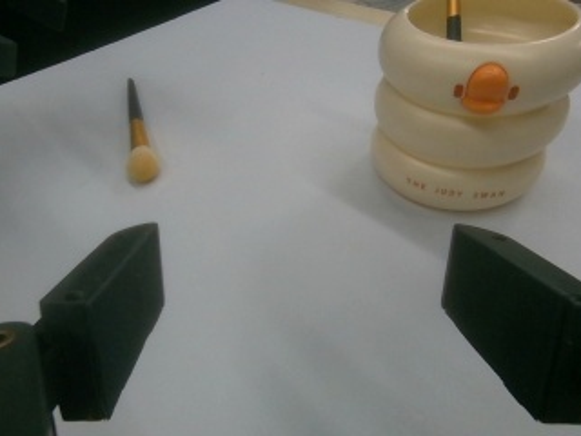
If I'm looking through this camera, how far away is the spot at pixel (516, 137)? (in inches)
8.0 inches
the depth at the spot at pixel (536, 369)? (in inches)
2.9 inches
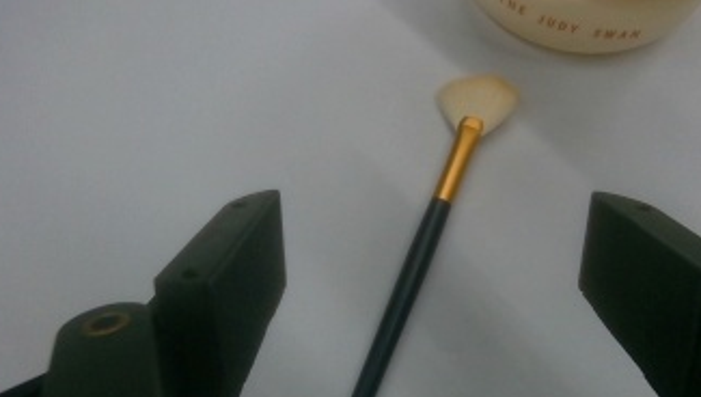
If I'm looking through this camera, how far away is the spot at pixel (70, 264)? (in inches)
6.8 inches
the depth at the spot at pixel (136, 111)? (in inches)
7.6 inches
